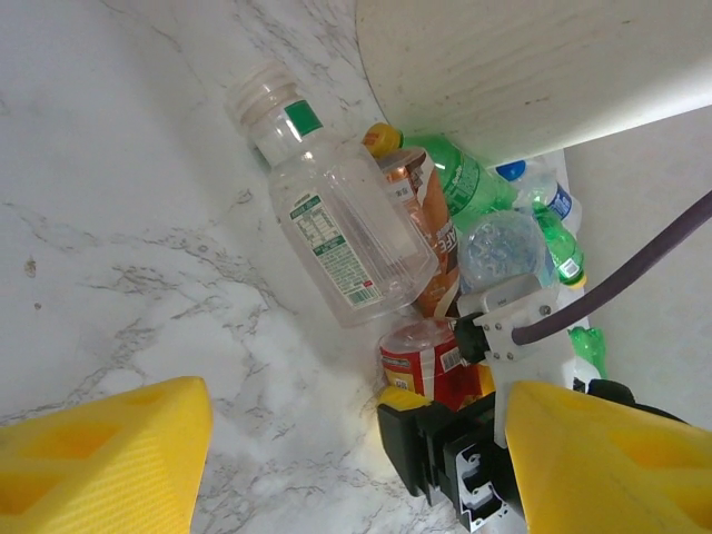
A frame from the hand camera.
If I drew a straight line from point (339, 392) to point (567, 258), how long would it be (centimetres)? 36.1 cm
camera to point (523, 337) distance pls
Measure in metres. 0.195 m
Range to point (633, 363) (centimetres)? 69.9 cm
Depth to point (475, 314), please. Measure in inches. 8.6 in
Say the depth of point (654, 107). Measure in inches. 12.2 in
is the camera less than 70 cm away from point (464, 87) yes
